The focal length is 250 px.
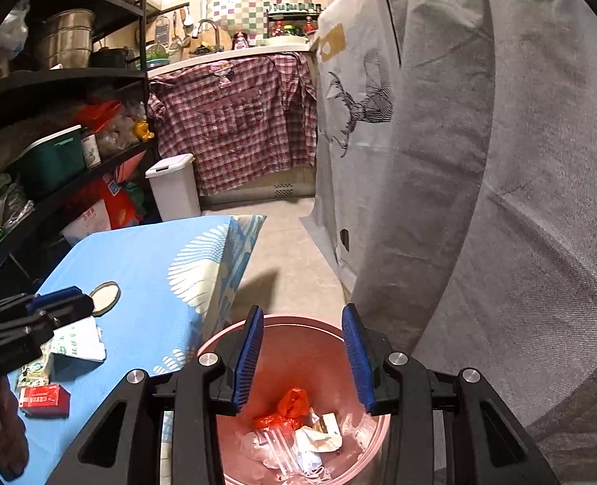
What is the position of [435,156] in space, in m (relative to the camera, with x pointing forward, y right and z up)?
(0.212, 0.135, 0.086)

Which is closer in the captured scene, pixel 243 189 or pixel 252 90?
pixel 252 90

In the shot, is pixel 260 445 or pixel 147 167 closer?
pixel 260 445

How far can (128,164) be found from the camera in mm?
873

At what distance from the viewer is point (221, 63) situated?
0.912 metres

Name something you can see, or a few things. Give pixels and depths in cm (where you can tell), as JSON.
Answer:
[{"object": "pink bin", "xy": [295, 355], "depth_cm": 36.3}, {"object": "red plastic bag", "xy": [290, 409], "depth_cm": 37.8}, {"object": "clear plastic fork", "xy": [278, 446]}, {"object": "red box", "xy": [44, 401]}]

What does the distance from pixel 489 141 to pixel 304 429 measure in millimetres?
460

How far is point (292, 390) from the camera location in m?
0.385

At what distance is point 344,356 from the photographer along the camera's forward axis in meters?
0.319

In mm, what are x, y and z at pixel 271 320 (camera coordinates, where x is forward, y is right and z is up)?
(342, -38, -109)

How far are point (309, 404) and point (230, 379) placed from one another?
40.2 cm

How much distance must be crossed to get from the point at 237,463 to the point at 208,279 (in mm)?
307

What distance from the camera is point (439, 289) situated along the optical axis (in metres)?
0.256

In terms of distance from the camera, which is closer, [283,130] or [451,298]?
[451,298]

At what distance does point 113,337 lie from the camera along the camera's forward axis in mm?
263

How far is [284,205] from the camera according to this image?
1325 millimetres

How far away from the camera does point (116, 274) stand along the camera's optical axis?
383mm
